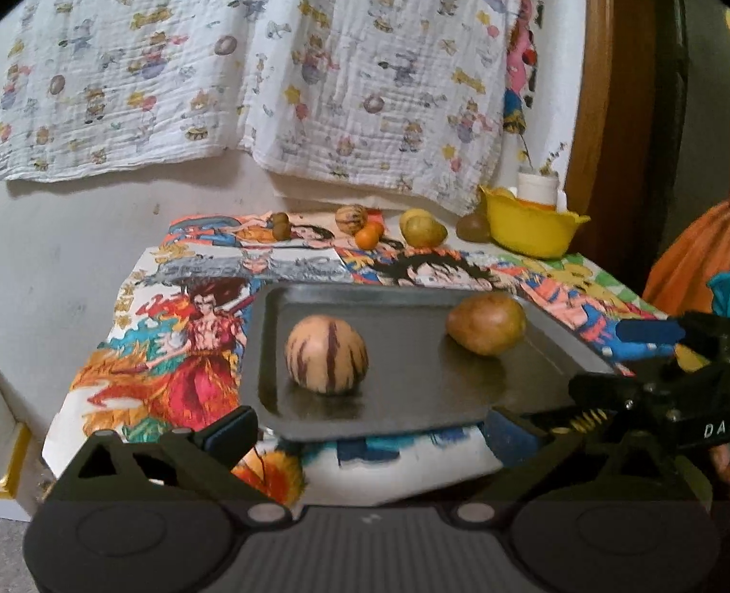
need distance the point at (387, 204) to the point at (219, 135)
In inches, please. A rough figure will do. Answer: 13 in.
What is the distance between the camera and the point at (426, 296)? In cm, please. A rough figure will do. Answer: 37 cm.
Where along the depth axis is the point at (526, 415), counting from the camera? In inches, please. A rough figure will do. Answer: 8 in.
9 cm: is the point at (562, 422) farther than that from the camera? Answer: Yes.
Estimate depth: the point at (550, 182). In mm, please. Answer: 557 mm.
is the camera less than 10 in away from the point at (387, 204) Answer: No.
